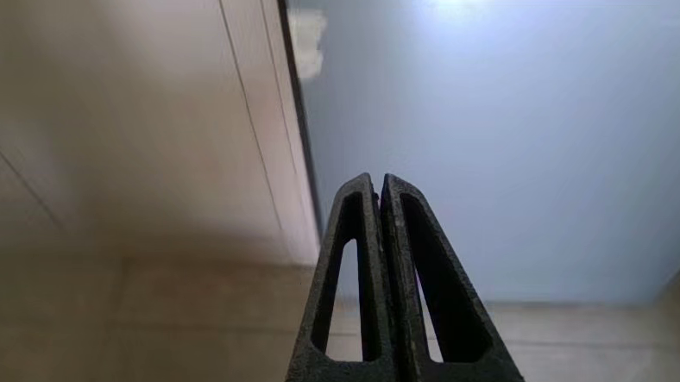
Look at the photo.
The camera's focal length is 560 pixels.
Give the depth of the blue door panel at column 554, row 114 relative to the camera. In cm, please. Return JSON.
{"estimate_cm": 69.4}
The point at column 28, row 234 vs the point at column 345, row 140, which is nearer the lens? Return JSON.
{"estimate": "point at column 345, row 140"}
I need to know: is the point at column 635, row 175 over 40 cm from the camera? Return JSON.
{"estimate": true}
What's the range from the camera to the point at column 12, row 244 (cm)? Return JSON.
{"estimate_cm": 116.7}
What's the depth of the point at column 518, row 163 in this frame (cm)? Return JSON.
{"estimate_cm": 76.9}
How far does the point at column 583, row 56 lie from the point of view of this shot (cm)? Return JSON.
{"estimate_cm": 62.6}
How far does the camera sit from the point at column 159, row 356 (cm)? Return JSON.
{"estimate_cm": 108.1}
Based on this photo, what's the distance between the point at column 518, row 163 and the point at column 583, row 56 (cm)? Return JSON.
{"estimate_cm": 18.3}
